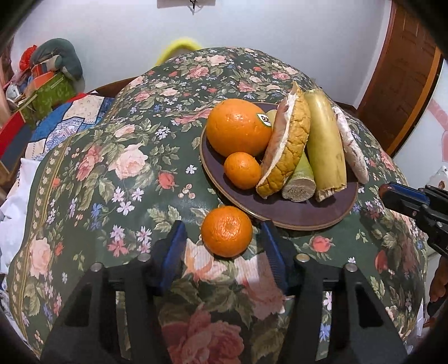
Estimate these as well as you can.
<question>Before I pick it up, is the loose mandarin at <226, 231> wider than 2 cm?</question>
<answer>yes</answer>
<question>The brown plate at <293, 216> — depth? (Unit: centimetres)</question>
<answer>13.9 cm</answer>
<question>How far do you reckon the brown plate at <293, 216> is from the loose mandarin at <226, 231>? (Unit: centimetres)</question>
<answer>6.6 cm</answer>
<question>Checking: how far is the loose mandarin at <226, 231> from my camera right now? (Unit: centimetres)</question>
<answer>10.9 cm</answer>
